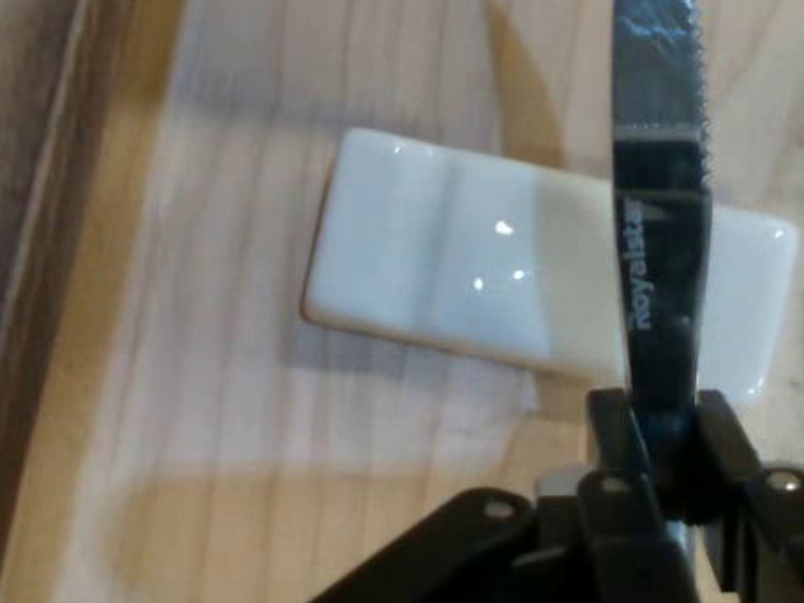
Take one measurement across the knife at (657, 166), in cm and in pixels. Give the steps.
Actual size ≈ 1.3 cm
Opposite edges: (615, 167), (706, 165)
Size in pixels = √((706 − 615)² + (167 − 165)²) = 91 px
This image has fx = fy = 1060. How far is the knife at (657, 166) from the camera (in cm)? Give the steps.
Distance from the camera = focal length × actual size ÷ size in pixels = 1060 × 1.3 ÷ 91 = 15.1 cm
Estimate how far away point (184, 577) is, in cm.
24.4
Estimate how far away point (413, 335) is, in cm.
24.0
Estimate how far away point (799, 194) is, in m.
0.260
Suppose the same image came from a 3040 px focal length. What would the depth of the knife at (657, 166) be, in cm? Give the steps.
Distance from the camera = focal length × actual size ÷ size in pixels = 3040 × 1.3 ÷ 91 = 43.4 cm
